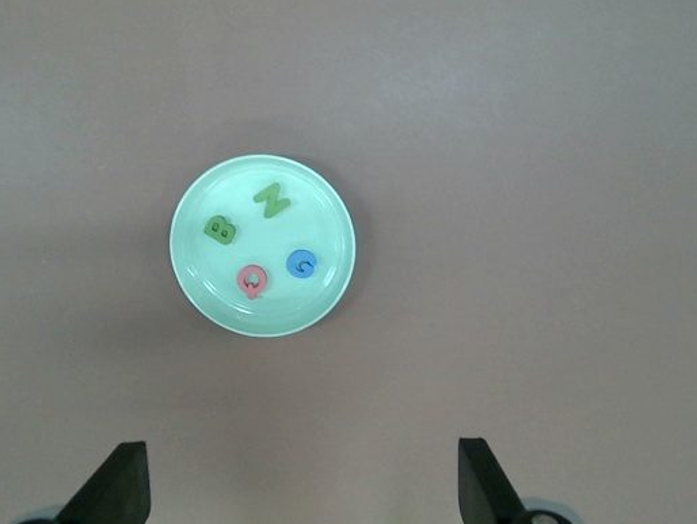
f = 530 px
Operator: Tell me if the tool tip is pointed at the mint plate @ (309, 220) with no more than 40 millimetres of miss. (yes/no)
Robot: no
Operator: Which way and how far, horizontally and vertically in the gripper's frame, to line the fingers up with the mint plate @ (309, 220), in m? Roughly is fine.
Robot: left by 0.02, up by 0.05
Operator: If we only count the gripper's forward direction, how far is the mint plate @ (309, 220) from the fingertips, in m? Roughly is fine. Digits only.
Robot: 0.42
